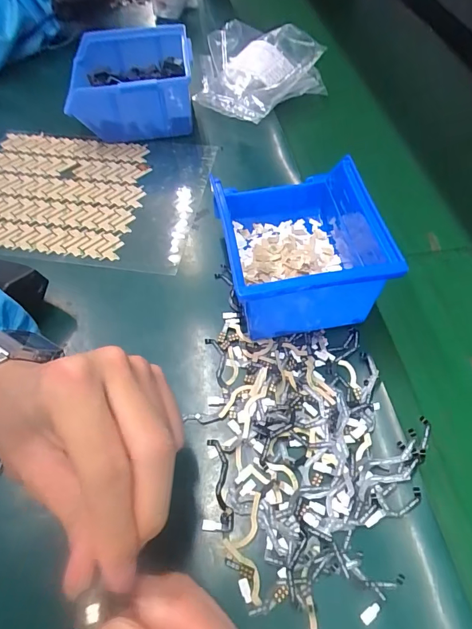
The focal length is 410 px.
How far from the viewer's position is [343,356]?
0.294 m

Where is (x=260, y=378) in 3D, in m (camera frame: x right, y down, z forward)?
(0.017, 0.045, 0.283)

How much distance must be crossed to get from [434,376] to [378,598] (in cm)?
15.3

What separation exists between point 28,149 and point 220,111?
21.9 centimetres

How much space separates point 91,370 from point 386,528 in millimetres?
186

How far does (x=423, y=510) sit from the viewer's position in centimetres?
23.5

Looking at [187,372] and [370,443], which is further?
[187,372]

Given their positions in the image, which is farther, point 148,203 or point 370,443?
point 148,203

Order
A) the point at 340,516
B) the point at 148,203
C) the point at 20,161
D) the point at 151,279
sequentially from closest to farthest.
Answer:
1. the point at 340,516
2. the point at 151,279
3. the point at 148,203
4. the point at 20,161

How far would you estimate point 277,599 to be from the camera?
0.710 feet

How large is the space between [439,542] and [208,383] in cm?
16.7

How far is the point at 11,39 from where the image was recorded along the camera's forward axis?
53.3 cm

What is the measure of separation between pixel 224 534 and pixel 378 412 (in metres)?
0.122

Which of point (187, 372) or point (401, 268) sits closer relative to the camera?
point (401, 268)

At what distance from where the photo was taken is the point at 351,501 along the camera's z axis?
0.238 m

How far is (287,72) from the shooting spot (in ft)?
1.597

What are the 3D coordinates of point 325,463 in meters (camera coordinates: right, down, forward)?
(0.055, 0.092, 0.251)

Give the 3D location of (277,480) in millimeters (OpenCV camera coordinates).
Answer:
(25, 102, 248)

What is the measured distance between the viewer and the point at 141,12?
2.135 ft

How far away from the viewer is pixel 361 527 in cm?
23.2

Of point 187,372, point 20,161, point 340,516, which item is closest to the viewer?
point 340,516

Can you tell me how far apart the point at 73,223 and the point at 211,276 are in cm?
14.9

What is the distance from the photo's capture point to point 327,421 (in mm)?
265
